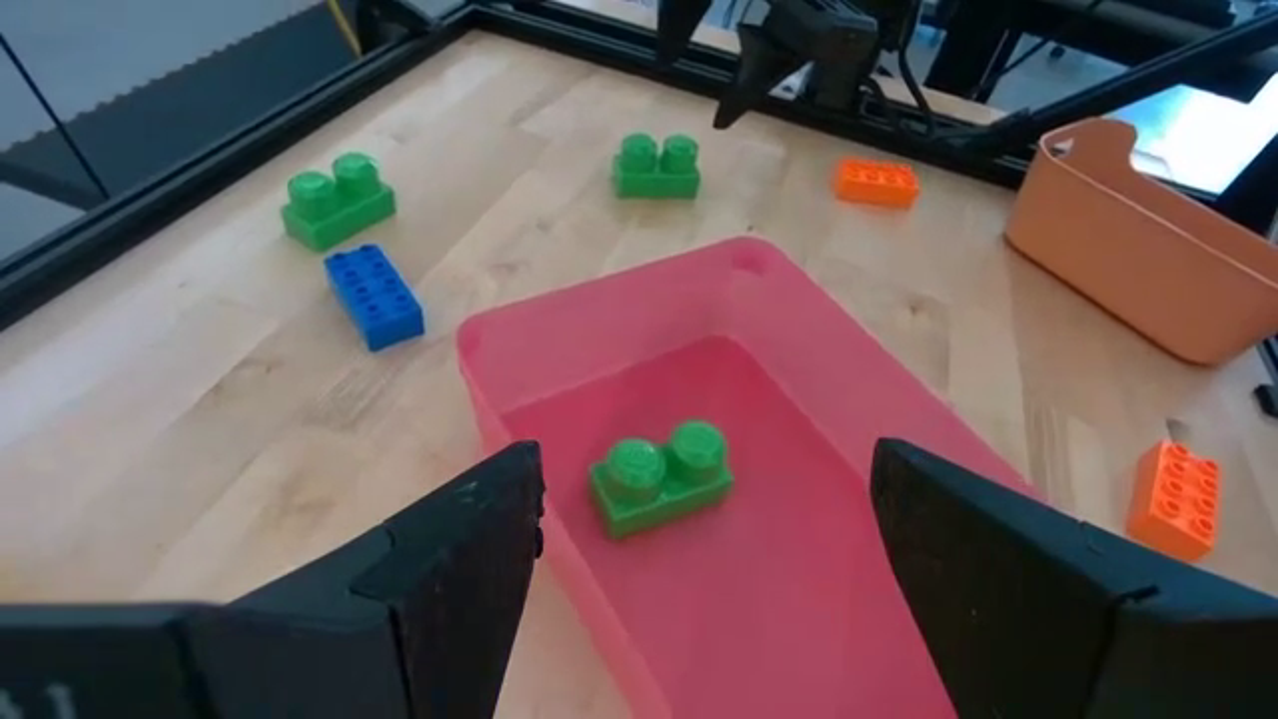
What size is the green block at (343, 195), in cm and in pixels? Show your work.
Actual size ≈ 6.2 cm
Edge pixels: (286, 225), (379, 178)
Size in pixels = √((379 - 286)² + (225 - 178)²) = 104 px
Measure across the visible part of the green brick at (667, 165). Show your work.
Actual size ≈ 6.1 cm
Edge pixels: (614, 164), (696, 167)
Size in pixels = √((696 - 614)² + (167 - 164)²) = 82 px
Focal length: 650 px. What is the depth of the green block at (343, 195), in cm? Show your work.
Distance from the camera = focal length · actual size / size in pixels = 650 · 6.2 / 104 = 38.8 cm
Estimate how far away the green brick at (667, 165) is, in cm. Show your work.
Distance from the camera = focal length · actual size / size in pixels = 650 · 6.1 / 82 = 48.4 cm
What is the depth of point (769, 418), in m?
0.362
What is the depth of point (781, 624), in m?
0.282
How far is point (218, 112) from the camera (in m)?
2.075
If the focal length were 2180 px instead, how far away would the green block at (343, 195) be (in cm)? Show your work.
Distance from the camera = focal length · actual size / size in pixels = 2180 · 6.2 / 104 = 130.0 cm
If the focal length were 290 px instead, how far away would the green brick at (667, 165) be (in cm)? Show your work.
Distance from the camera = focal length · actual size / size in pixels = 290 · 6.1 / 82 = 21.6 cm
